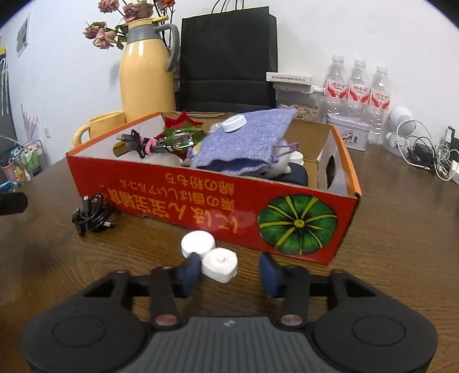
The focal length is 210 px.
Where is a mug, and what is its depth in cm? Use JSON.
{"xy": [99, 124], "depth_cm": 39.1}
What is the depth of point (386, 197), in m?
0.258
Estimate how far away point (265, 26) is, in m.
0.352
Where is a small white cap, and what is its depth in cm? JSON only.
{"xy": [200, 242], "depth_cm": 17.7}
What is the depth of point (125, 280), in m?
0.078
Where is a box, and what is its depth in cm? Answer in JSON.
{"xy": [303, 223], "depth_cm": 14.8}
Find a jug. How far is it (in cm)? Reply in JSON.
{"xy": [147, 65], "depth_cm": 37.9}
